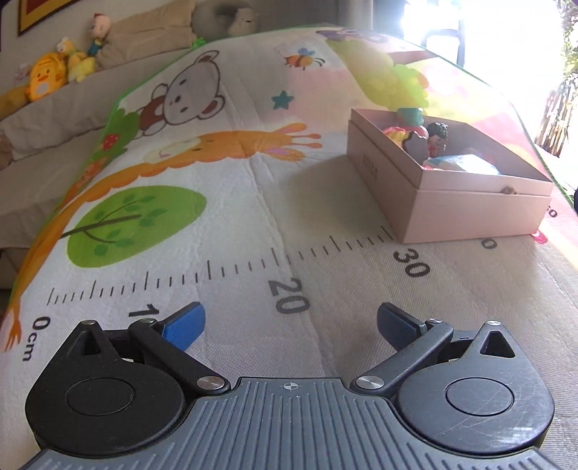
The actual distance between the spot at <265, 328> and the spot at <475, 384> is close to 126mm.
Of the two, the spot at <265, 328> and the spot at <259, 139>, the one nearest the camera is the spot at <265, 328>.
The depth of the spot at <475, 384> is 51mm.
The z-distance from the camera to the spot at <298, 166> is 333mm.
